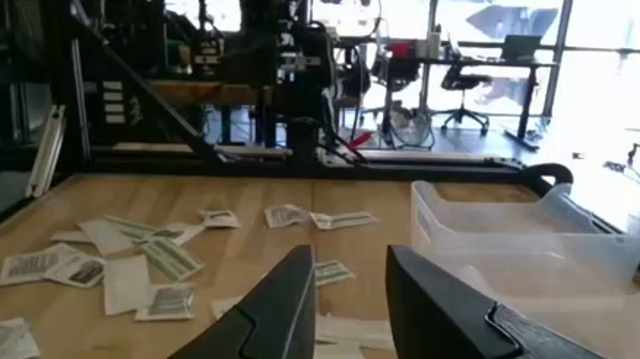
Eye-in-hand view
> the long pale strip at pixel (129, 289) relative to the jaws, all three axes please
Left by 183mm; down by 183mm; forward by 281mm
